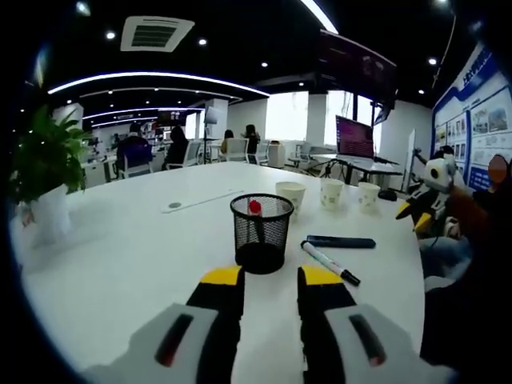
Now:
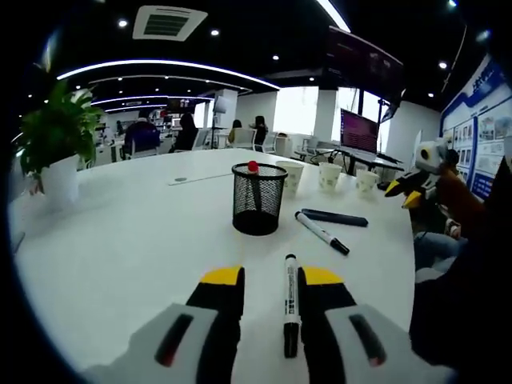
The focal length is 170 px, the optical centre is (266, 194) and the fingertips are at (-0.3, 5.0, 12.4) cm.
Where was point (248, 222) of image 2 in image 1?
[251, 258]
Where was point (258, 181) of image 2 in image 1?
[261, 221]
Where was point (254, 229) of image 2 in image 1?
[258, 267]
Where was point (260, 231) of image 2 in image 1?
[265, 270]
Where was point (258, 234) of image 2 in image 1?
[263, 273]
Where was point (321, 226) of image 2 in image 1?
[329, 255]
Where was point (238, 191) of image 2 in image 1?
[238, 226]
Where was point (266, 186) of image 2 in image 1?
[271, 226]
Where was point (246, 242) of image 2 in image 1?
[251, 278]
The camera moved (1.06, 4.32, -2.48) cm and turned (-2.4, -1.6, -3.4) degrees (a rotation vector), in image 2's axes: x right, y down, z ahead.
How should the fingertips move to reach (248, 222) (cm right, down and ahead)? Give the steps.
Match in image 1: (251, 258)
Lens distortion: too large to triangulate
Depth by eye ≈ 25.9 cm
Right of the camera = (x - centre x) · depth / focal length = (248 - 266) · 25.9 / 170 = -2.7 cm
Down from the camera = (y - centre y) · depth / focal length = (222 - 194) · 25.9 / 170 = 4.3 cm
From the fingertips = (right, down, depth) - fingertips = (-2.7, 4.3, 25.9) - (-0.3, 5.0, 12.4) = (-2.4, -0.7, 13.5) cm
Between the fingers? no
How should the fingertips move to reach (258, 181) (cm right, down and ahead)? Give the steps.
Match in image 1: (261, 221)
Lens distortion: small
Corrected for the turn = (261, 221) rotated by (2.4, 1.6, 3.4) degrees = (264, 214)
Parallax in y = 214 - 181 = 33 px
Pixels from centre = 214 - 194 = 20 px
Depth = (focal length · move down - pixels from centre · move ahead) / parallax = (170 · 4.32 - 20 · (-2.48)) / 33 = (734.4 - (-49.6)) / 33 = 784 / 33 = 23.8 cm
Right of the camera = (x - centre x) · depth / focal length = (258 - 266) · 23.8 / 170 = -1.1 cm
Down from the camera = (y - centre y) · depth / focal length = (181 - 194) · 23.8 / 170 = -1.8 cm
From the fingertips = (right, down, depth) - fingertips = (-1.1, -1.8, 23.8) - (-0.3, 5.0, 12.4) = (-0.8, -6.8, 11.4) cm
Between the fingers? no
